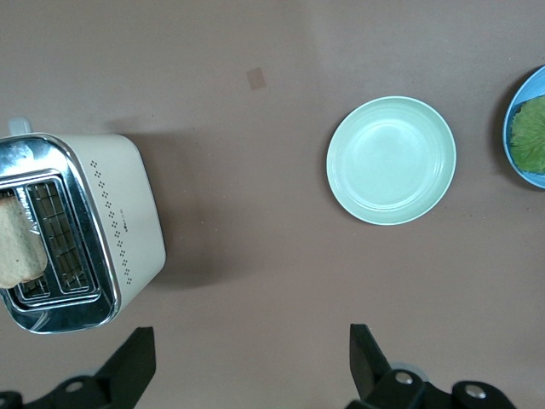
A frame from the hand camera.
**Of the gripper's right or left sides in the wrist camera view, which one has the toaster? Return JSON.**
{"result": "left"}

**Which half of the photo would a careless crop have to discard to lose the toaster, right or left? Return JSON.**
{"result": "left"}

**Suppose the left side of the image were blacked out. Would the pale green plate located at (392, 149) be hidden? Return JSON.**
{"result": "no"}

